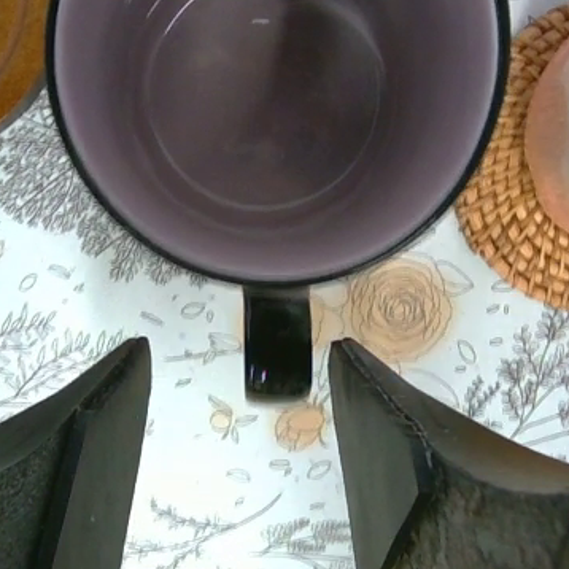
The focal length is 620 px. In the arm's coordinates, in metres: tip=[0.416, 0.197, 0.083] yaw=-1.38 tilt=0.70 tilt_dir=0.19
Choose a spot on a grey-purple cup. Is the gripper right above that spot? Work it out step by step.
Grey-purple cup: pixel (277, 61)
Where the gripper would land: (239, 353)
Error right in the picture ≈ 0.012 m
Error up in the picture ≈ 0.077 m
Picture right, in the arm's axes = (cos(yaw), sin(yaw)) = (cos(-1.38), sin(-1.38)) = (0.190, -0.982)
Picture up, in the arm's axes = (-sin(yaw), cos(yaw)) = (0.982, 0.190)
Move = error right × picture right + error up × picture up = 0.012 × (0.190, -0.982) + 0.077 × (0.982, 0.190) = (0.078, 0.003) m
Target = tip + move = (0.416, 0.197) + (0.078, 0.003) = (0.494, 0.200) m
Length of the move = √(0.078² + 0.003²) = 0.078 m
Lined up (within 0.02 m)? 0.078 ≥ 0.02, so no
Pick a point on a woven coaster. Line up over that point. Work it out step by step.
Woven coaster: pixel (507, 228)
Where the gripper would land: (239, 353)
Error right in the picture ≈ 0.092 m
Error up in the picture ≈ 0.024 m
Picture right, in the arm's axes = (cos(yaw), sin(yaw)) = (cos(-1.38), sin(-1.38)) = (0.190, -0.982)
Picture up, in the arm's axes = (-sin(yaw), cos(yaw)) = (0.982, 0.190)
Move = error right × picture right + error up × picture up = 0.092 × (0.190, -0.982) + 0.024 × (0.982, 0.190) = (0.041, -0.086) m
Target = tip + move = (0.416, 0.197) + (0.041, -0.086) = (0.457, 0.111) m
Length of the move = √(0.041² + (-0.086)²) = 0.095 m
Already lined up (within 0.02 m)? 0.095 ≥ 0.02, so no
